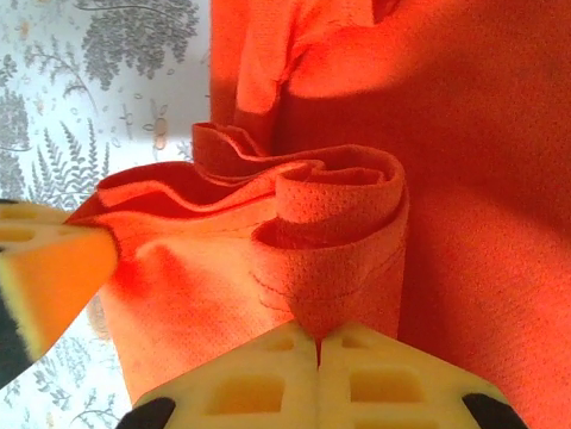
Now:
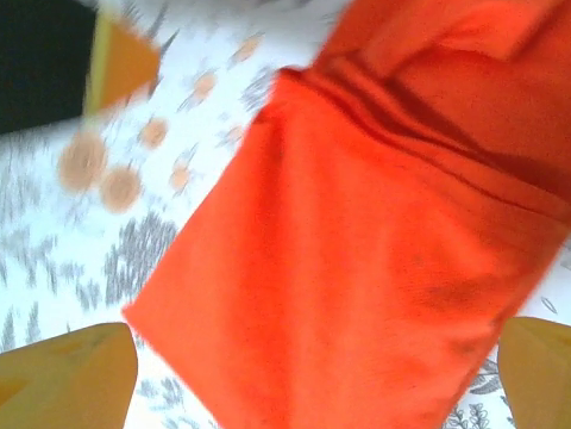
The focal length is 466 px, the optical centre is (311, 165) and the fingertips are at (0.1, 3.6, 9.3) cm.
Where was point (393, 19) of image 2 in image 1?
[244, 45]
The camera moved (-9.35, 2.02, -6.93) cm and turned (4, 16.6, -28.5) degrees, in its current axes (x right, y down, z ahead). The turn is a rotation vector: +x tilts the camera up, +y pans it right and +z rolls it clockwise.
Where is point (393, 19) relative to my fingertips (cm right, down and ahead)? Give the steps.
Match in image 1: (244, 45)
Lens distortion: small
With the camera's turn undone = (244, 45) rotated by (-4, -16.6, 28.5) degrees = (168, 19)
Parallax in x = 168 − 393 = -225 px
Pixels from centre = 168 − 311 = -143 px
Depth = (focal length × move right − pixels from centre × move ahead) / parallax = (466 × (-9.35) − (-143) × (-6.93)) / (-225) = (-4357.1 − 990.99) / (-225) = -5348.09 / (-225) = 23.8 cm
Right of the camera = (x − centre x) × depth / focal length = (393 − 311) × 23.8 / 466 = 4.2 cm
Down from the camera = (y − centre y) × depth / focal length = (19 − 165) × 23.8 / 466 = -7.5 cm
From the fingertips = (right, down, depth) − fingertips = (4.2, -7.5, 23.8) − (0.1, 3.6, 9.3) = (4.1, -11.1, 14.5) cm
Would the fingertips close on that exact spot? no
